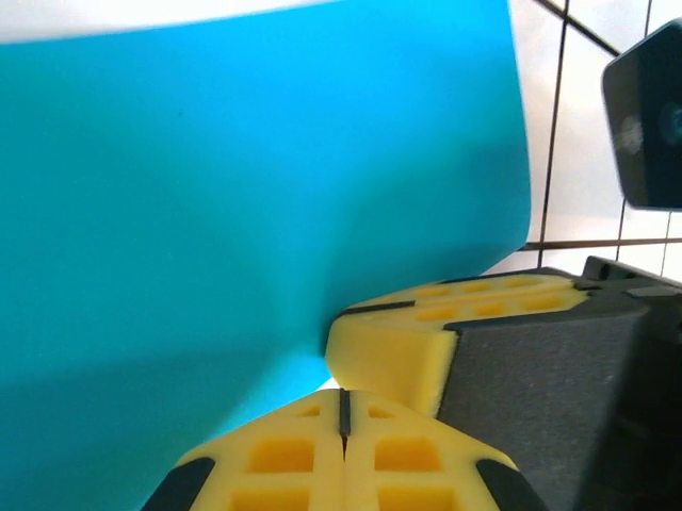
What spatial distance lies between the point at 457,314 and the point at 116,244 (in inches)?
3.03

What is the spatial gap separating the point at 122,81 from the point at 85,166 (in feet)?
0.058

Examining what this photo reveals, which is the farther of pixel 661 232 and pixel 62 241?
pixel 661 232

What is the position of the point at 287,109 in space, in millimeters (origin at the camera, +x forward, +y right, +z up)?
(103, -13, 36)

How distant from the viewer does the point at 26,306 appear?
7.5 cm

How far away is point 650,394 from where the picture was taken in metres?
0.086

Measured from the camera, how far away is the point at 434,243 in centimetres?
14.5

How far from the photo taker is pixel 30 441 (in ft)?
0.257

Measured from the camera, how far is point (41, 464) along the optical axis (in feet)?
0.263

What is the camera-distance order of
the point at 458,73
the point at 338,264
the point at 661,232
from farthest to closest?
the point at 661,232 > the point at 458,73 > the point at 338,264

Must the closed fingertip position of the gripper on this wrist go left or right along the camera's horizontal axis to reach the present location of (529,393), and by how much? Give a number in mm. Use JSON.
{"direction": "right", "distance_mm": 37}

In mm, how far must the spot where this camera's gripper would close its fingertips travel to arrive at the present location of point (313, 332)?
28

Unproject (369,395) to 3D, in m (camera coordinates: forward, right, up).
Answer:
(0.086, 0.006, -0.028)

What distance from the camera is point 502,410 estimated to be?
8.7 cm

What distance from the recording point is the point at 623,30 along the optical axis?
0.221m

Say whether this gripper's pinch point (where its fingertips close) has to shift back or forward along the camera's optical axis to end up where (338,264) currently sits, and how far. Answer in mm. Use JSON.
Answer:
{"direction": "forward", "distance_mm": 26}

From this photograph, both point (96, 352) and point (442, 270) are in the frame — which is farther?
point (442, 270)

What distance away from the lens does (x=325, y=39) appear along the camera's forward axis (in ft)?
0.351

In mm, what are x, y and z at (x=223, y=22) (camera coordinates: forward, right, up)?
(91, -25, 51)

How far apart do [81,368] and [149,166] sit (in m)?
0.042

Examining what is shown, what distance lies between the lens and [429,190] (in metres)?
0.140

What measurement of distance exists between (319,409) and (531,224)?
0.144m

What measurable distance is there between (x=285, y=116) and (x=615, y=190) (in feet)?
0.729

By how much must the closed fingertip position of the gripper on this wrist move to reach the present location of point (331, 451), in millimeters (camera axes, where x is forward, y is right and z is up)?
(-28, -3, 4)

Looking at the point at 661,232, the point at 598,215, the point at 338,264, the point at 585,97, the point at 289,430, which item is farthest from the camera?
the point at 661,232

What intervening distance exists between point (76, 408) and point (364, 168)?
90 millimetres

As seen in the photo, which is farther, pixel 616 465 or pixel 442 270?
pixel 442 270
